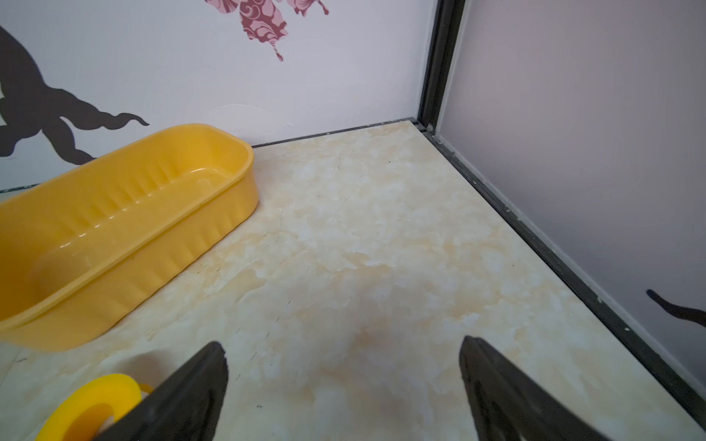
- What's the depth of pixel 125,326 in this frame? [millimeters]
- Roughly 220mm.
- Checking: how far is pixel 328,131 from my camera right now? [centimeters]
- That's 47.7cm.
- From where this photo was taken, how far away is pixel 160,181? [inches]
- That's 13.0in.
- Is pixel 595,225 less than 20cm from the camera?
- no
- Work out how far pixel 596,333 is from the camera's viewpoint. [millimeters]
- Looks like 203mm.
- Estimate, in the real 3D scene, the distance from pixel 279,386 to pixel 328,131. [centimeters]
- Close to 39.8cm.
